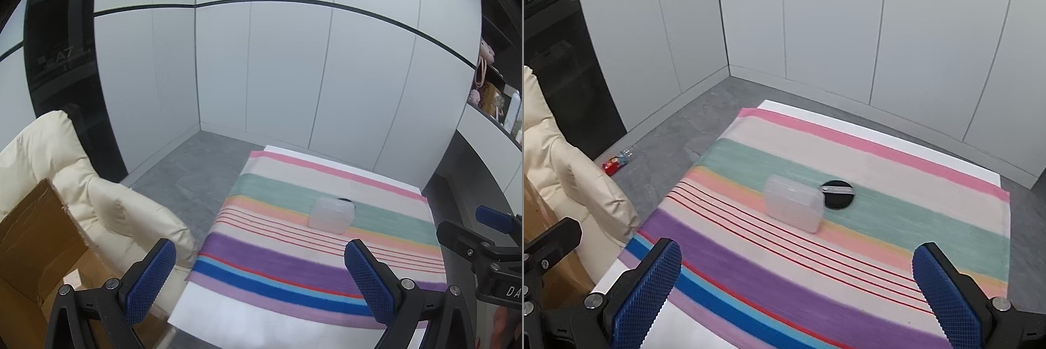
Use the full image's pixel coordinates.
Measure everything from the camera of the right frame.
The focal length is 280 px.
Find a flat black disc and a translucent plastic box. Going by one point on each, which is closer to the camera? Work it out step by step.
Flat black disc: pixel (839, 196), depth ≈ 42.0 cm
Translucent plastic box: pixel (793, 209), depth ≈ 35.7 cm
Comparison: 35.7 < 42.0
Closer to the camera: translucent plastic box
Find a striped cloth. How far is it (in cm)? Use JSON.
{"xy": [749, 284], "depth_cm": 33.7}
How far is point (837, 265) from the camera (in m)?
0.354
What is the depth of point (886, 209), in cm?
41.7
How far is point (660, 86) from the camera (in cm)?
125.5
